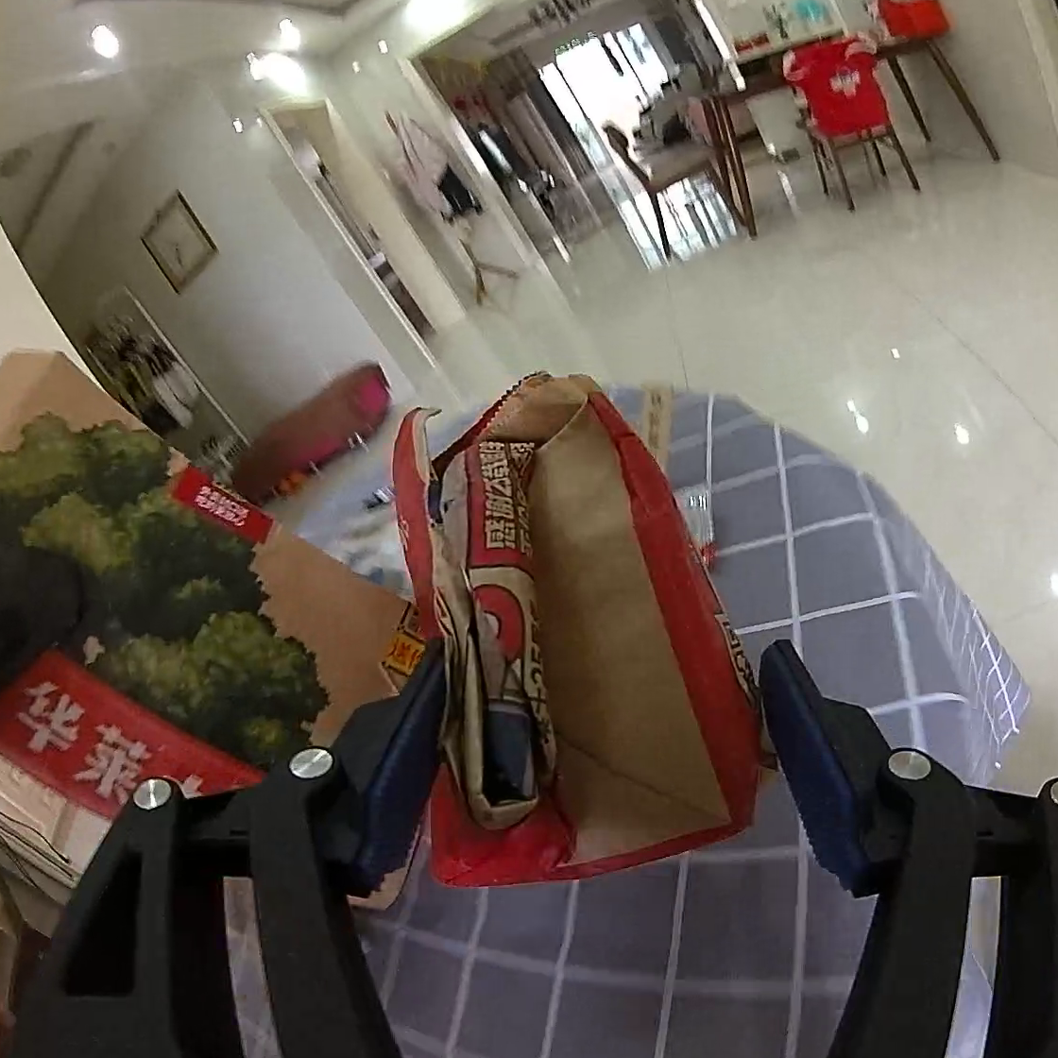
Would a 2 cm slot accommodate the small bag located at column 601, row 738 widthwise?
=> no
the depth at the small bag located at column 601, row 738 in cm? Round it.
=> 10
